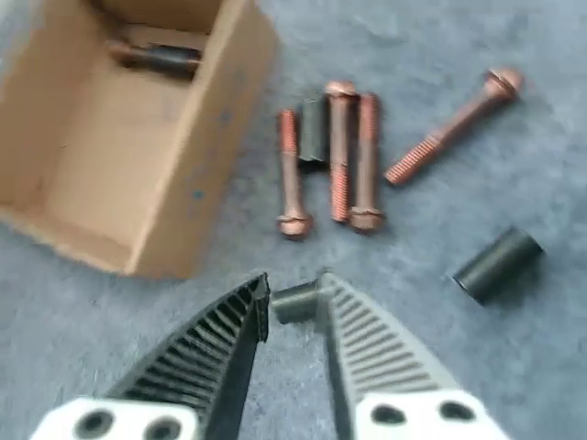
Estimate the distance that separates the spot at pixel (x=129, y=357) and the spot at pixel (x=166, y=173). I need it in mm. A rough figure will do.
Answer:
Approximately 127 mm
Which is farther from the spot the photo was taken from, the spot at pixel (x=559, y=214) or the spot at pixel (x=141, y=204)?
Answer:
The spot at pixel (x=141, y=204)
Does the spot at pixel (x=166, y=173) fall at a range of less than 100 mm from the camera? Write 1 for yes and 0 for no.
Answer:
0
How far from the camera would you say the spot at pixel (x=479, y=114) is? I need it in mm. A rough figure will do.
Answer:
Approximately 204 mm
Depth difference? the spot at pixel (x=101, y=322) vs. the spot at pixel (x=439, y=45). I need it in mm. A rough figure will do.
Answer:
Approximately 46 mm
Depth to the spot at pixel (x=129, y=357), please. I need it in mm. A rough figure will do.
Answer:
Approximately 254 mm
